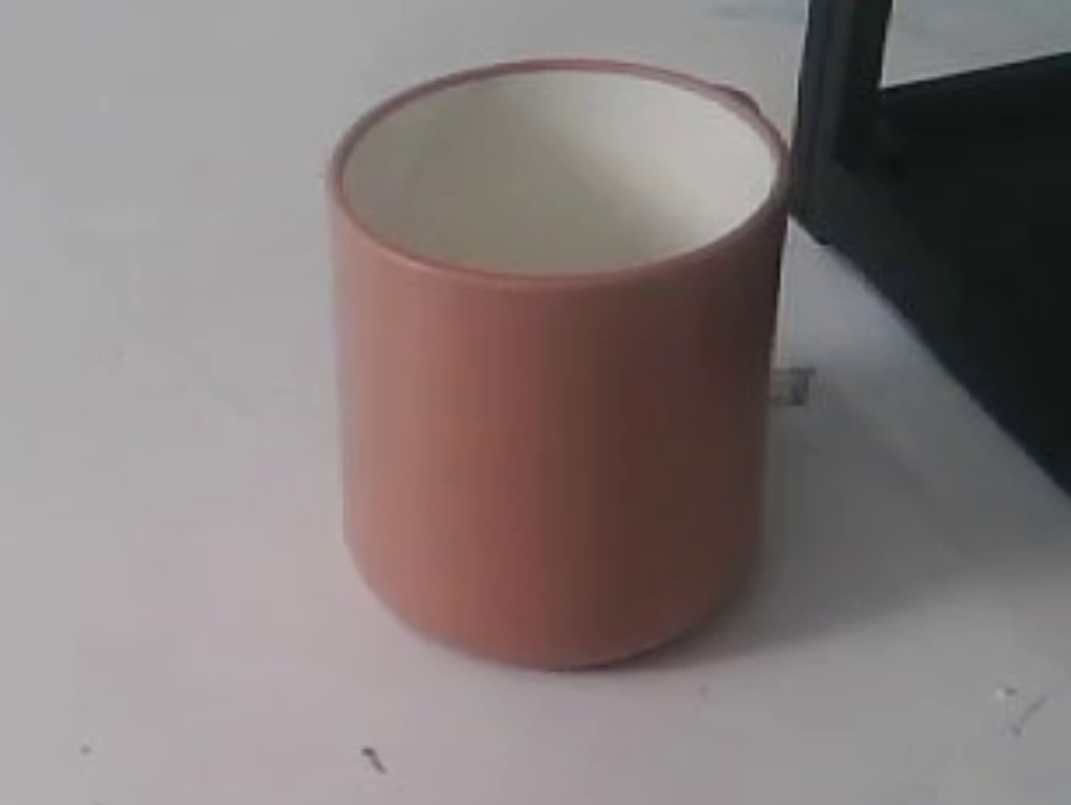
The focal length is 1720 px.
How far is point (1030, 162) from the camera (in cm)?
44.4
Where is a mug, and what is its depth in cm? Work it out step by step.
Location: (551, 225)
Edge pixels: (558, 61), (558, 666)
Apparent size = 666 − 61 = 605 px
Actual size ≈ 11.5 cm
Depth = focal length × actual size ÷ apparent size = 1720 × 11.5 ÷ 605 = 32.7 cm
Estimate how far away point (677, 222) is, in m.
0.33
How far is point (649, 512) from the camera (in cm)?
30.7
